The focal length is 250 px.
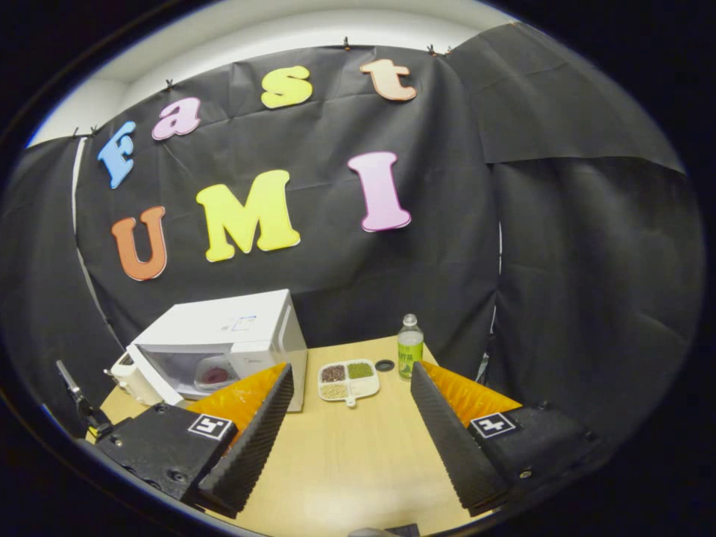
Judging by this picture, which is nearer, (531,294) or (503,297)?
(531,294)

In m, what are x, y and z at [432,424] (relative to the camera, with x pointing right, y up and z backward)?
(0.039, -0.088, -0.091)

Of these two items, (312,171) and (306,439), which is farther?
(312,171)

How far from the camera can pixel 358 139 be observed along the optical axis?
70.6 centimetres

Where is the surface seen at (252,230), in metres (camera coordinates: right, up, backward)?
(-0.357, 0.151, -0.745)

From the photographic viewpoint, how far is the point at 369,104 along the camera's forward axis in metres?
0.664

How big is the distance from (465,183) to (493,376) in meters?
1.032

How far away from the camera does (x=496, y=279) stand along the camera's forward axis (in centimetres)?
86.3

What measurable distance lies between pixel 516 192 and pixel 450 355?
2.636 feet

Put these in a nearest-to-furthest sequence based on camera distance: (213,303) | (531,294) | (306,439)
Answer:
(306,439) → (213,303) → (531,294)

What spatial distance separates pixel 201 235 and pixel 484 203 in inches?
41.19

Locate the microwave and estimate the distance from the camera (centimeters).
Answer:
(221, 329), 44.7 centimeters

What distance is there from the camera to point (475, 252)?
82.2cm

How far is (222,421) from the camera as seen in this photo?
61 millimetres

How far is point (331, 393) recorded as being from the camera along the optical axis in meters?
0.511

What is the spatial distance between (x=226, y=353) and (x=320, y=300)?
0.439 m

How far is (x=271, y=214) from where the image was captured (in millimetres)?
744

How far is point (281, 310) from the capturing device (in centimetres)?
53.5
